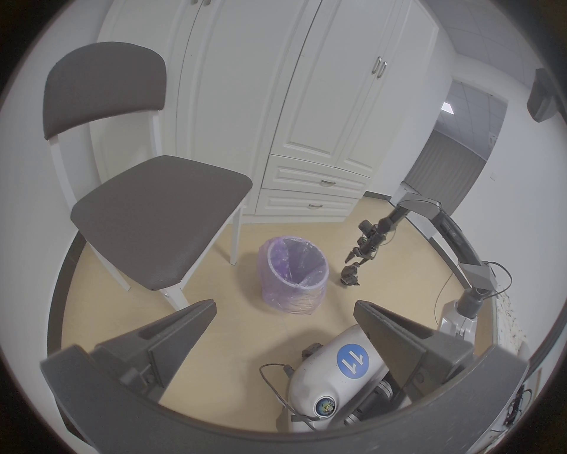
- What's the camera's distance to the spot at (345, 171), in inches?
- The depth is 34.4 in.
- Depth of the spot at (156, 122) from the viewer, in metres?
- Approximately 0.356 m.
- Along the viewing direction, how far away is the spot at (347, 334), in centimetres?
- The camera is 37.4 cm from the spot at (347, 334).
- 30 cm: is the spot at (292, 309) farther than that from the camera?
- yep
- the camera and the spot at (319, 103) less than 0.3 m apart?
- nope
